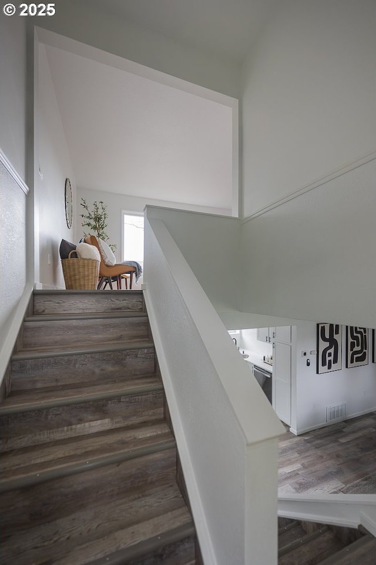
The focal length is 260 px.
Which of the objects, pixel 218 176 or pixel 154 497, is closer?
pixel 154 497

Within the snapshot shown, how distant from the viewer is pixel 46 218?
9.04ft

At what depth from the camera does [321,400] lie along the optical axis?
5316 millimetres

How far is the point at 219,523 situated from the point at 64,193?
4171 millimetres

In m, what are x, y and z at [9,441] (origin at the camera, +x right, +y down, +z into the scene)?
(-0.82, 0.73, 1.22)

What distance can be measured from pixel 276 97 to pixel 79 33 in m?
1.76

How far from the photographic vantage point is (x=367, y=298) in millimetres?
1550

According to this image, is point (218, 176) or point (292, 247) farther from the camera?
point (218, 176)

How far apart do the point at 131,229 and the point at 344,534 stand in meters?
5.90

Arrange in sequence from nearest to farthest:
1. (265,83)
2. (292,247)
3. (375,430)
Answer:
1. (292,247)
2. (265,83)
3. (375,430)

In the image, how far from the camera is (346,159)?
5.51 ft

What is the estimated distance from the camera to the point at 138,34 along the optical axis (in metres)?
2.45

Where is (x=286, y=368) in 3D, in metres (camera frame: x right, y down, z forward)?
(1.95, 1.71, 5.24)

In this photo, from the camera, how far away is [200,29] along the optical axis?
2.48m

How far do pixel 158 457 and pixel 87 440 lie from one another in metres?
0.36

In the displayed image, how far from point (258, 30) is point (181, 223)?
1966 millimetres

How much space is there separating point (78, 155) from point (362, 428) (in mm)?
7416

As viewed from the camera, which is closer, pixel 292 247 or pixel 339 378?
pixel 292 247

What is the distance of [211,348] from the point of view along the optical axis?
1.04 metres

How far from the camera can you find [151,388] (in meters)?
1.50

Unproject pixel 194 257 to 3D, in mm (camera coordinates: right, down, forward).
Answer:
(60, -245, 2588)

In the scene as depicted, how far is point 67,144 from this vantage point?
4.11 meters

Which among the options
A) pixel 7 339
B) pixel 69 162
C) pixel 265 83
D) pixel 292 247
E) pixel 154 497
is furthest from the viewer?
pixel 69 162
